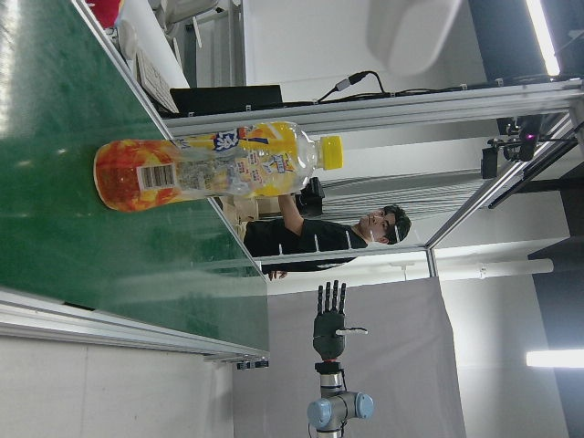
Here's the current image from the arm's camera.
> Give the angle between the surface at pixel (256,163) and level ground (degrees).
86°
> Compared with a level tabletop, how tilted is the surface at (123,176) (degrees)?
82°
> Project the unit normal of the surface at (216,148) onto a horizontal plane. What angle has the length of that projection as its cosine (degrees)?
11°
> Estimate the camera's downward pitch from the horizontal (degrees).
2°
